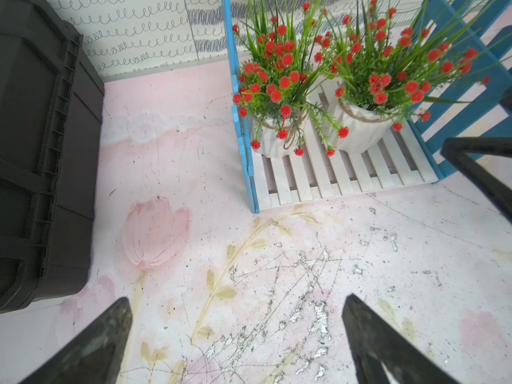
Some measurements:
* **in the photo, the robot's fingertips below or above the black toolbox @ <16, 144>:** Below.
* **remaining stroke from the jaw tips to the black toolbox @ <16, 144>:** 170 mm.
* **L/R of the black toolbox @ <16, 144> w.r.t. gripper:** Left.
